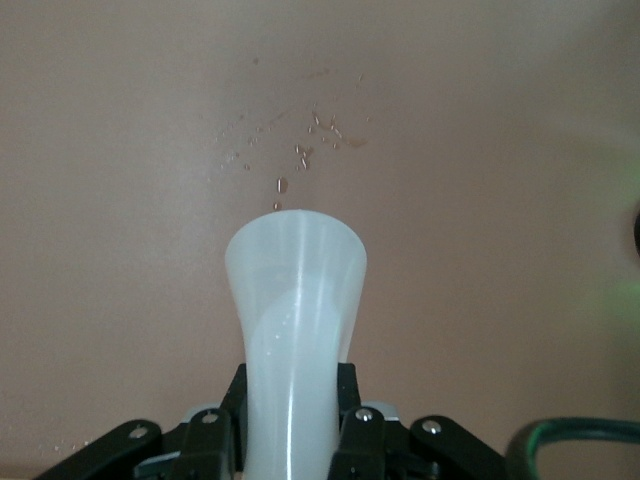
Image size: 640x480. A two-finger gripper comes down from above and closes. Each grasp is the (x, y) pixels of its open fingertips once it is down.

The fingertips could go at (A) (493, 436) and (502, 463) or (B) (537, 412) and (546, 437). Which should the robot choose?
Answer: B

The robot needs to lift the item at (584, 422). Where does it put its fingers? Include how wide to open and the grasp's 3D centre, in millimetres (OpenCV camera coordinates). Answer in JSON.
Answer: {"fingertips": [[545, 408], [549, 437]], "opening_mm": 32, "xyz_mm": [270, 218, 460]}

